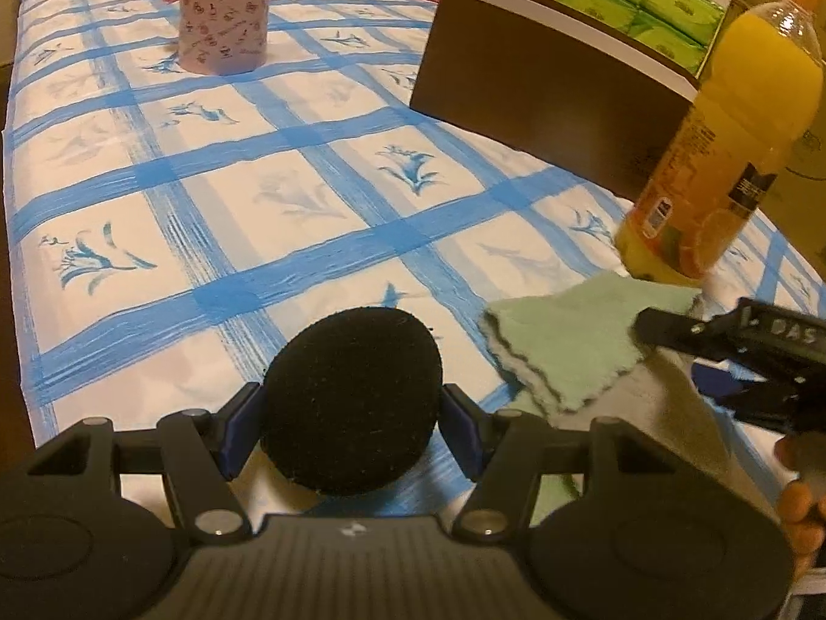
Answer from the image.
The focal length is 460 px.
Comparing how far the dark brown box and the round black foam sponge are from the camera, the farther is the dark brown box.
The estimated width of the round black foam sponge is 6 cm.
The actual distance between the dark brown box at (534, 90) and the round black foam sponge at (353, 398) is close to 32 cm.
